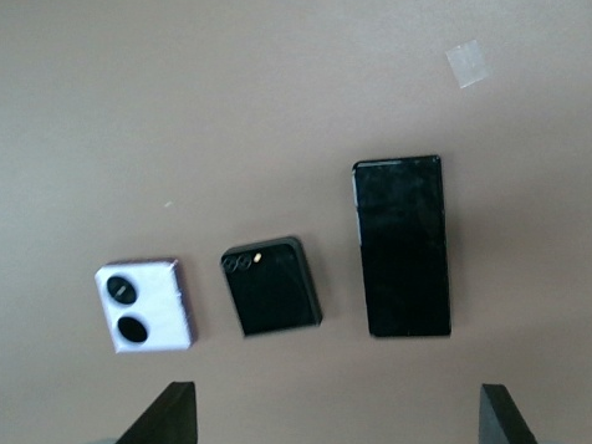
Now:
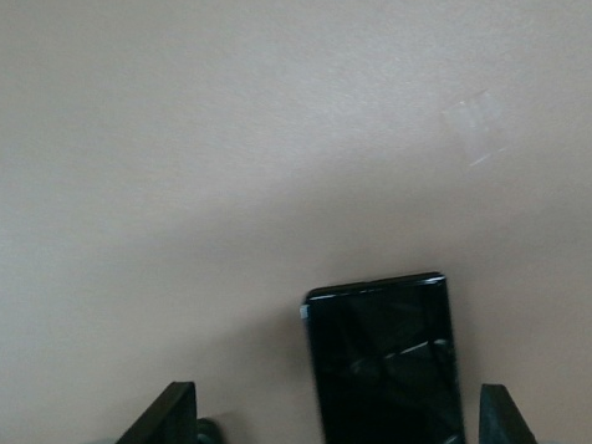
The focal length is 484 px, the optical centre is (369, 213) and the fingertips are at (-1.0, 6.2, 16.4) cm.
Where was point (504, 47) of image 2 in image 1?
[487, 9]
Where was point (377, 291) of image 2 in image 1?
[398, 163]
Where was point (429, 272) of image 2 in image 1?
[431, 155]
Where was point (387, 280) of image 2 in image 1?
[404, 157]
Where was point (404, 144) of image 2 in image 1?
[420, 73]
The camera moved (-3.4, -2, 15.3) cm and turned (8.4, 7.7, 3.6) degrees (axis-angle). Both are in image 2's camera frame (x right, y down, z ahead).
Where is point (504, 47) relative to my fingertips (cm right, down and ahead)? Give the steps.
Match in image 1: (487, 9)
Lens distortion: small
Corrected for the turn = (487, 9) rotated by (-8.4, -7.7, -3.6) degrees = (406, 87)
Parallax in x = 406 − 504 = -98 px
Pixels from centre = 406 − 369 = 37 px
Depth = (focal length × move right − pixels from centre × move ahead) ÷ parallax = (484 × (-3.4) − 37 × 15.3) ÷ (-98) = (-1645.6 − 566.1) ÷ (-98) = -2211.7 ÷ (-98) = 22.6 cm
Right of the camera = (x − centre x) × depth ÷ focal length = (504 − 369) × 22.6 ÷ 484 = 6.3 cm
Down from the camera = (y − centre y) × depth ÷ focal length = (47 − 213) × 22.6 ÷ 484 = -7.8 cm
Offset = (right, down, depth) − fingertips = (6.3, -7.8, 22.6) − (-1.0, 6.2, 16.4) = (7.3, -14.0, 6.2) cm
Between the fingers? no
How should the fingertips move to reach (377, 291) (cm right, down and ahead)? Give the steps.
Match in image 1: (398, 163)
Lens distortion: small
Corrected for the turn = (398, 163) rotated by (-8.4, -7.7, -3.6) degrees = (332, 235)
Parallax in y = 235 − 291 = -56 px
Pixels from centre = 235 − 213 = 22 px
Depth = (focal length × move down − pixels from centre × move ahead) ÷ parallax = (484 × (-2) − 22 × 15.3) ÷ (-56) = (-968 − 336.6) ÷ (-56) = -1304.6 ÷ (-56) = 23.3 cm
Right of the camera = (x − centre x) × depth ÷ focal length = (377 − 369) × 23.3 ÷ 484 = 0.4 cm
Down from the camera = (y − centre y) × depth ÷ focal length = (291 − 213) × 23.3 ÷ 484 = 3.8 cm
Offset = (right, down, depth) − fingertips = (0.4, 3.8, 23.3) − (-1.0, 6.2, 16.4) = (1.4, -2.4, 6.9) cm
Between the fingers? no
